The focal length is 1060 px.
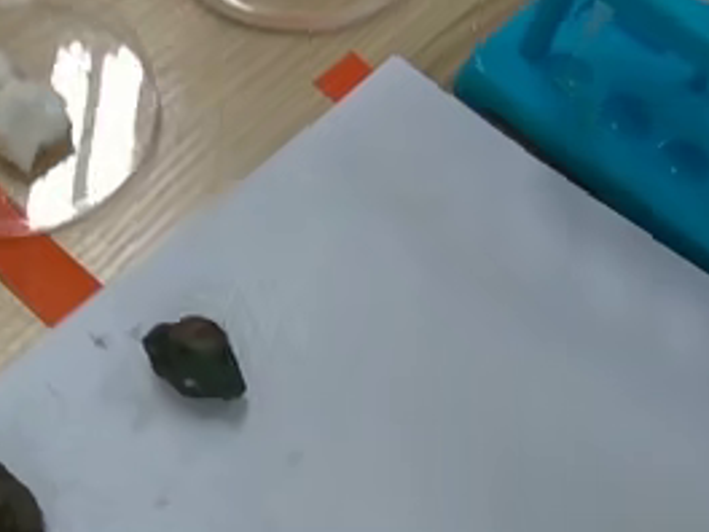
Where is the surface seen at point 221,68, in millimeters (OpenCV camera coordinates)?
(-43, -63, 340)

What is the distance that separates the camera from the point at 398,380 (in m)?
0.294

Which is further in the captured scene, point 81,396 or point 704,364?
point 704,364

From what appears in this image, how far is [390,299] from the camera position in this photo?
12.05 inches

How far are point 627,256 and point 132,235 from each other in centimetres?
14.4

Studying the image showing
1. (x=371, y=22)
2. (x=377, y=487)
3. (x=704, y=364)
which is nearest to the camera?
(x=377, y=487)

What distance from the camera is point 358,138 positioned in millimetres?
332

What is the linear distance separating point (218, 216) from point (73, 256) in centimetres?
4.4

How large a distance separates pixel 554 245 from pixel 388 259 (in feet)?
0.162

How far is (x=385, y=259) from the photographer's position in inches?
12.30

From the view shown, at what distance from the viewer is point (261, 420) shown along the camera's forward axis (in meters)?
0.283

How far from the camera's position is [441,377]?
29.6 centimetres

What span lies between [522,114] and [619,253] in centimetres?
5.2

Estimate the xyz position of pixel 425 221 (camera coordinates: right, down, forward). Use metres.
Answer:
(0.020, -0.013, 0.320)

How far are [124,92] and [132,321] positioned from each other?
0.080 meters

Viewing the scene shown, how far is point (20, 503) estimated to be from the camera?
250 mm

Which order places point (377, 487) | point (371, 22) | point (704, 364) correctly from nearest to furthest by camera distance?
point (377, 487)
point (704, 364)
point (371, 22)

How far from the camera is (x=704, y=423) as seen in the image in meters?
0.298

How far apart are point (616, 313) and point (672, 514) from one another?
0.059m

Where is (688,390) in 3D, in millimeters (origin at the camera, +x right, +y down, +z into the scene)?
(91, 35, 302)

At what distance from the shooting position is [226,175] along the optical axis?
321 mm

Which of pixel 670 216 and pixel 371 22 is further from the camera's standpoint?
pixel 371 22
